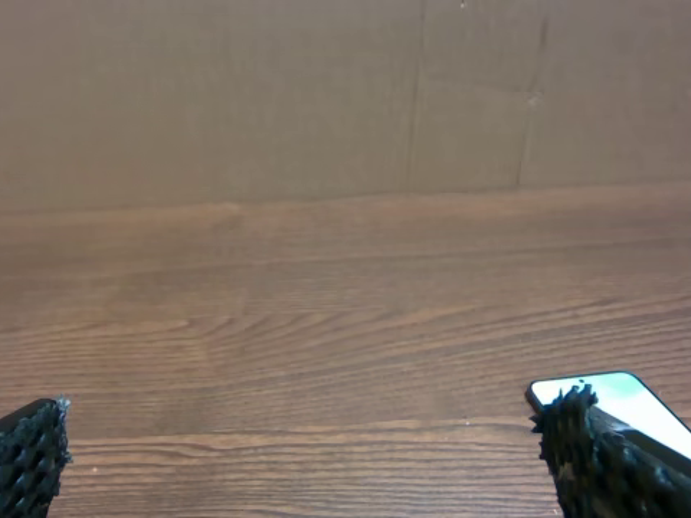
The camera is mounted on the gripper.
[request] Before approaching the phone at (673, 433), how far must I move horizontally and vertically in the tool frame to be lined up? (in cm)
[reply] Right 22.3 cm, down 13.8 cm.
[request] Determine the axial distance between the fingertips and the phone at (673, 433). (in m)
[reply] 0.129 m.
